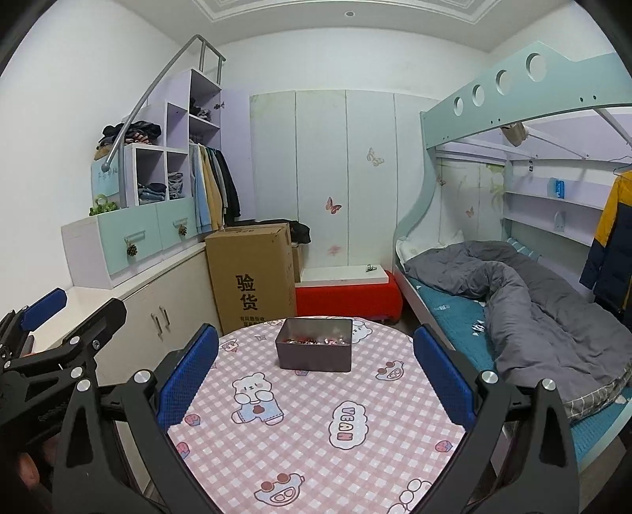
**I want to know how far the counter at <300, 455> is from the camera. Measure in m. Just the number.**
0.255

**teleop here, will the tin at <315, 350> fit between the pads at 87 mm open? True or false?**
false

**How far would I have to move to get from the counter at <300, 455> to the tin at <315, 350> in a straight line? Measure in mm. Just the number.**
196

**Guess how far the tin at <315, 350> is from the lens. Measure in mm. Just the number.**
419

